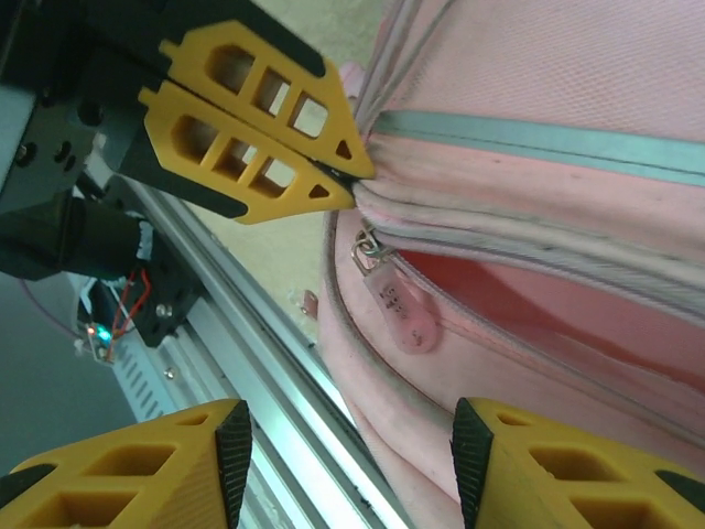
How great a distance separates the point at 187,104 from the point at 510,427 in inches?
3.71

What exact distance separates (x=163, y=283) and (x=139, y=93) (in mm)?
300

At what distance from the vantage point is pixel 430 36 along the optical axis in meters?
0.172

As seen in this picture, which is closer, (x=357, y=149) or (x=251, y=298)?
(x=357, y=149)

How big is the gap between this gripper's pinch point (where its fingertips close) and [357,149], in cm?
7.2

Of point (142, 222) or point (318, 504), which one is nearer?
point (318, 504)

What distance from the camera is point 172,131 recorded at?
9.8 centimetres

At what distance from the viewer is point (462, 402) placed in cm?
8.9

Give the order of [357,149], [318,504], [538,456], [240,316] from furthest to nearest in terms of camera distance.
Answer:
[240,316]
[318,504]
[357,149]
[538,456]

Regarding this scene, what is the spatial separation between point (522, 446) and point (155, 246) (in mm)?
376

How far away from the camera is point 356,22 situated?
33.9 centimetres

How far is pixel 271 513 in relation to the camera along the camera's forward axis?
0.269m

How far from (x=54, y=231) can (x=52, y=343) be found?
7.47 inches

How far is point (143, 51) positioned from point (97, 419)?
390mm

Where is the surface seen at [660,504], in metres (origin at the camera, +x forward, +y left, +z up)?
(0.056, -0.040, -0.031)

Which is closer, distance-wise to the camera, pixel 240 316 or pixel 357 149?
pixel 357 149

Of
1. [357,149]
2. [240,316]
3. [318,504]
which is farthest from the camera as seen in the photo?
[240,316]

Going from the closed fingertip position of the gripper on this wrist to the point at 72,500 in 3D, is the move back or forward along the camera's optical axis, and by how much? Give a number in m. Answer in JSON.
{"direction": "back", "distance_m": 0.035}

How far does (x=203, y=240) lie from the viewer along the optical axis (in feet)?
1.214

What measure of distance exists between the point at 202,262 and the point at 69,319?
0.627ft

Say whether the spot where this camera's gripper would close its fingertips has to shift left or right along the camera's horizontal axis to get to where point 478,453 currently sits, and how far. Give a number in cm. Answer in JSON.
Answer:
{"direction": "right", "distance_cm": 2.2}

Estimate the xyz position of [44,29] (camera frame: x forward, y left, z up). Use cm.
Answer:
(8.3, 6.1, 4.6)

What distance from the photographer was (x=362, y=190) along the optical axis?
122 millimetres

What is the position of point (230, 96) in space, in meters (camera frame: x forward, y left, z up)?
(0.100, 0.029, 0.039)

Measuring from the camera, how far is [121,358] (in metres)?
0.385

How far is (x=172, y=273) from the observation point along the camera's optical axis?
362 millimetres

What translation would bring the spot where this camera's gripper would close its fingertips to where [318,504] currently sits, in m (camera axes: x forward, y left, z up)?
(0.162, 0.022, -0.108)
